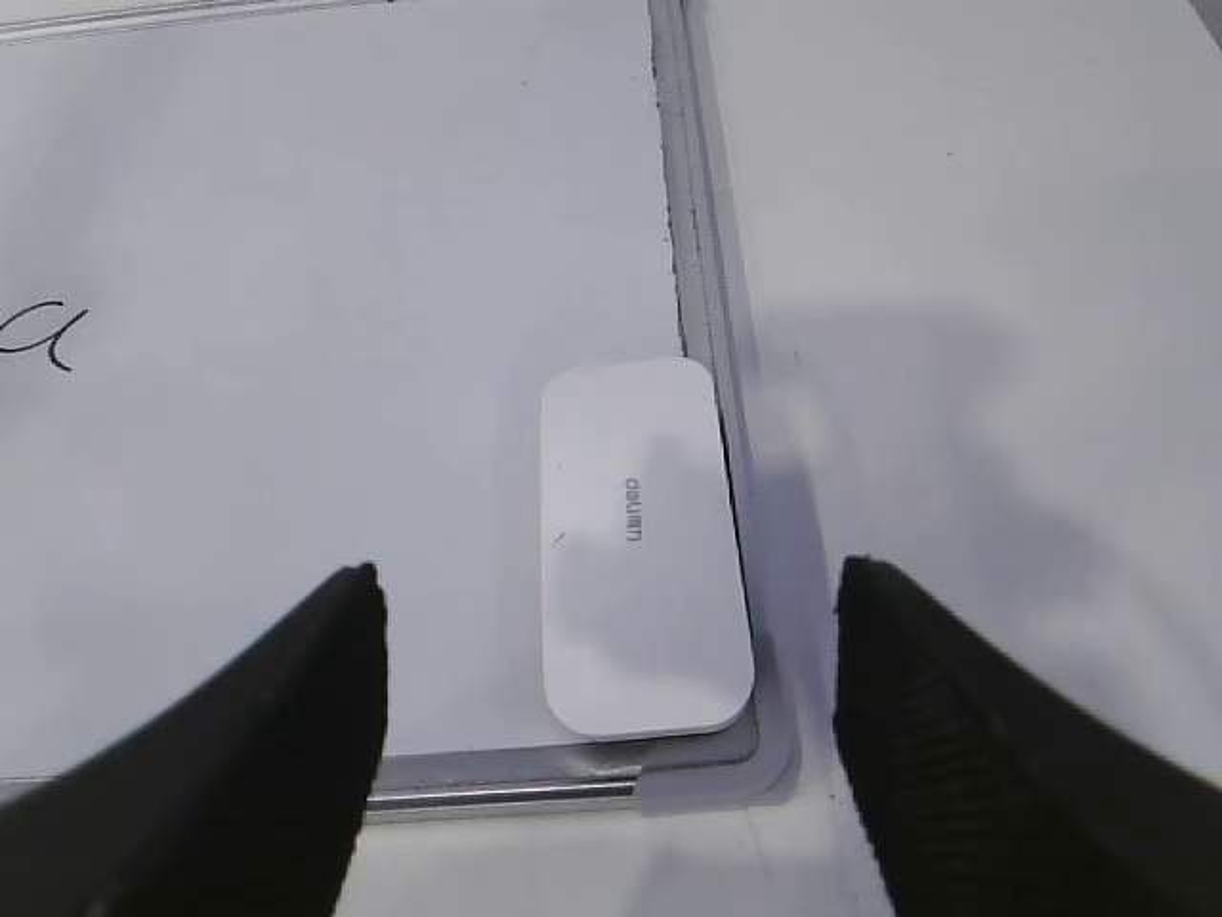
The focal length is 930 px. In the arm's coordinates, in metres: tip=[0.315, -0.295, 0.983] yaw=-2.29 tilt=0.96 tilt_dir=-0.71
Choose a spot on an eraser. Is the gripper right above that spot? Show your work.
Eraser: pixel (638, 549)
Going straight down, the gripper lands at: (605, 825)
Offset right in the image ≈ 0.012 m
Offset up in the image ≈ 0.073 m
Image right, in the arm's axes = (cos(yaw), sin(yaw)) = (cos(-2.29), sin(-2.29)) = (-0.659, -0.752)
Image up, in the arm's axes = (-sin(yaw), cos(yaw)) = (0.752, -0.659)
Move = offset right · image right + offset up · image up = 0.012 · (-0.659, -0.752) + 0.073 · (0.752, -0.659) = (0.047, -0.057) m
Target = tip + move = (0.315, -0.295) + (0.047, -0.057) = (0.362, -0.352) m
Length of the move = √(0.047² + (-0.057)²) = 0.074 m
Lined up (within 0.02 m)? 0.074 ≥ 0.02, so no
